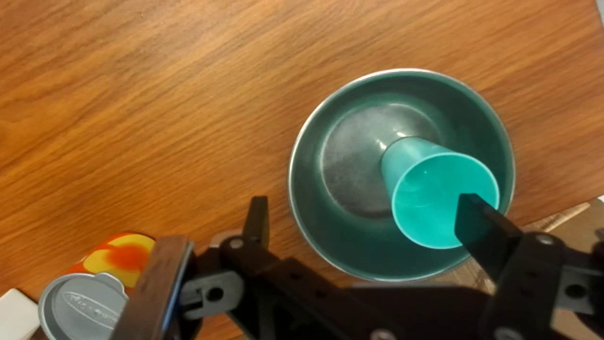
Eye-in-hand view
Input: Which is farther out, the surface at (502, 315) or the surface at (498, 103)?
Output: The surface at (498, 103).
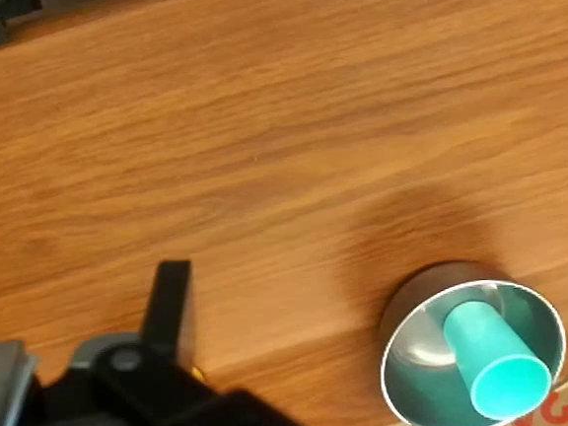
Input: Which is farther out, the surface at (429, 241) or the surface at (73, 138)?
Output: The surface at (429, 241).
